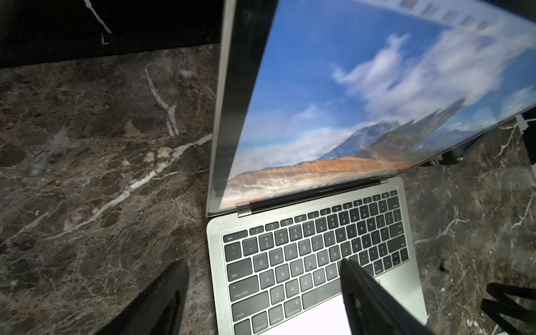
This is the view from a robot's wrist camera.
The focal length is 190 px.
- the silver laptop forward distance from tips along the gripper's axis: 0.021 meters
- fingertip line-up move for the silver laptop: right 0.039 meters, then up 0.079 meters
